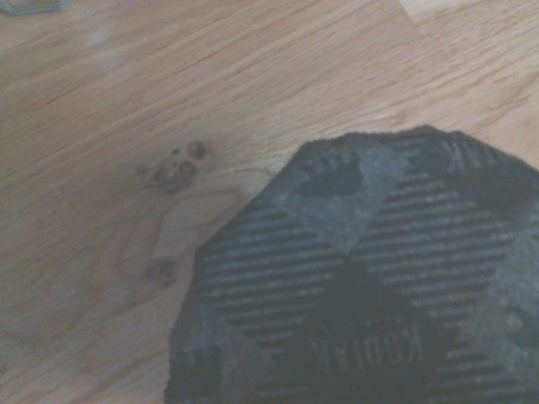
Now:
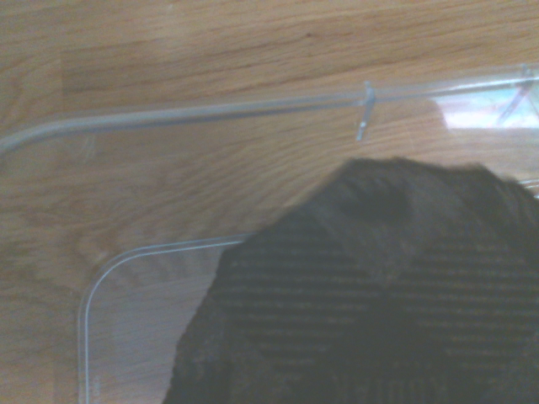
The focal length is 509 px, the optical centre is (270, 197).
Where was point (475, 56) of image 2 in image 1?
out of view
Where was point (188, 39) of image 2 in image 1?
out of view
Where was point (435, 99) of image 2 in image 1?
out of view
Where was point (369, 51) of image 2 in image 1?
out of view
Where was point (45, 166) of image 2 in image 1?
out of view
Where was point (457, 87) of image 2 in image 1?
out of view
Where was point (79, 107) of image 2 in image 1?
out of view
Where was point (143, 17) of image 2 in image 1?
out of view
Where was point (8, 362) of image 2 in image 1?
out of view
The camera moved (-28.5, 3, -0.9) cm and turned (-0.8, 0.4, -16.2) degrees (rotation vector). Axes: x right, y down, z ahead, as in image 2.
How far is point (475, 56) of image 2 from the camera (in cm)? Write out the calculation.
Match in image 1: out of view, so can't triangulate
Depth by eye ≈ 20.6 cm
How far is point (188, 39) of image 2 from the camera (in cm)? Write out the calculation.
Match in image 1: out of view, so can't triangulate
Depth by eye ≈ 20.1 cm
